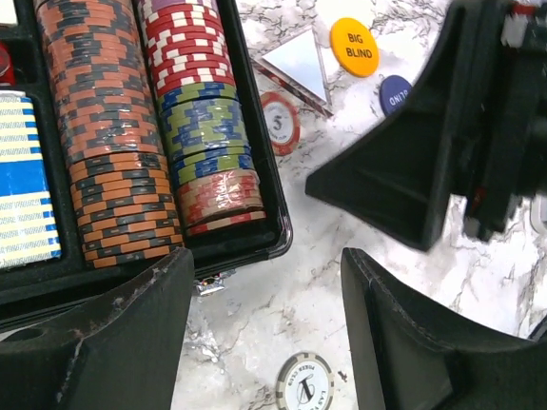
As for the spot at (186,298) and the spot at (134,287), the farther away is the spot at (186,298).
From the camera's viewpoint, the farther of the spot at (391,78) and the spot at (209,388) is the spot at (391,78).
Compared with the spot at (73,333), the spot at (440,292) is farther from the lens by 24.9 centimeters.
